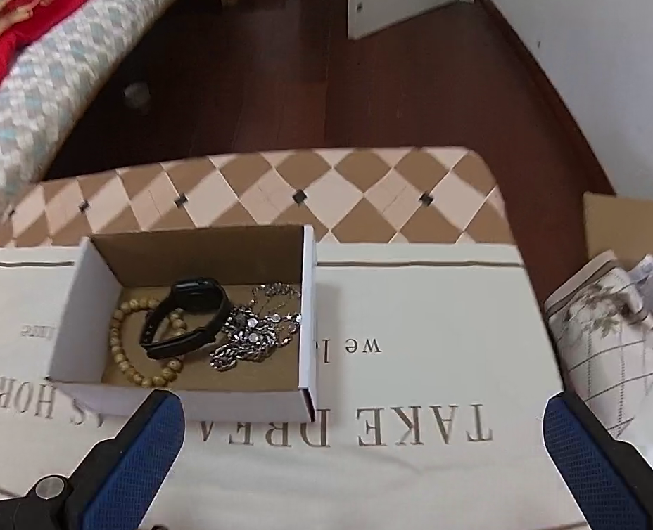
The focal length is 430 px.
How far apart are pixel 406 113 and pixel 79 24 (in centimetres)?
93.9

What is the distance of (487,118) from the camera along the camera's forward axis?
4.021 feet

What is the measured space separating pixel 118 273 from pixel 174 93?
4.052 ft

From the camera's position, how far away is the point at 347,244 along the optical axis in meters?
0.381

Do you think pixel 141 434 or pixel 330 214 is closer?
pixel 141 434

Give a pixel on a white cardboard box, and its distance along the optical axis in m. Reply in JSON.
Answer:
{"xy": [307, 327], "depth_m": 0.255}

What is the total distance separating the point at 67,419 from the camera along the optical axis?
29.2 centimetres

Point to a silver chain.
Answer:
(254,331)

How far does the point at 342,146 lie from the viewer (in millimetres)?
1151

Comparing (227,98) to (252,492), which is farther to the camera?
(227,98)

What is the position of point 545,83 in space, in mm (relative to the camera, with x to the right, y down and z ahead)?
(736, -626, 1253)

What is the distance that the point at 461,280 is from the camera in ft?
1.165

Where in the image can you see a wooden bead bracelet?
(124, 341)

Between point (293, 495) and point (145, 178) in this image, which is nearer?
point (293, 495)

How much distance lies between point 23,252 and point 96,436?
24.0 centimetres

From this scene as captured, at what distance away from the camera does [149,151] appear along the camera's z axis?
1185 mm

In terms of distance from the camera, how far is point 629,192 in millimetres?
857

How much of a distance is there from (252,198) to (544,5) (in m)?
1.393

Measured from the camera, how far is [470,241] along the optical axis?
1.242 ft

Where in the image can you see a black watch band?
(187, 317)

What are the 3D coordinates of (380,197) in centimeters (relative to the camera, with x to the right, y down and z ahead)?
(5.1, -6.5, 41.2)
